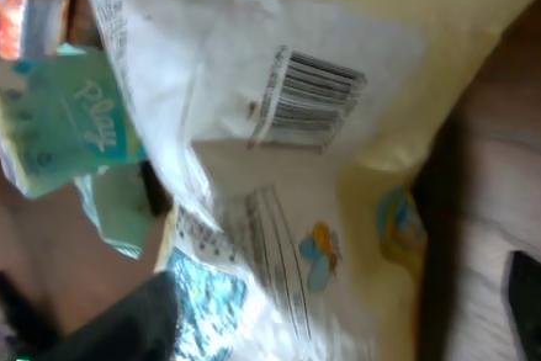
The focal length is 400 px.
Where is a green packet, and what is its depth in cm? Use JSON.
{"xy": [49, 99], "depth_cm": 15.0}
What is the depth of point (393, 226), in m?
0.12
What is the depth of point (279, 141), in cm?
9.5
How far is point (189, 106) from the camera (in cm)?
9.0
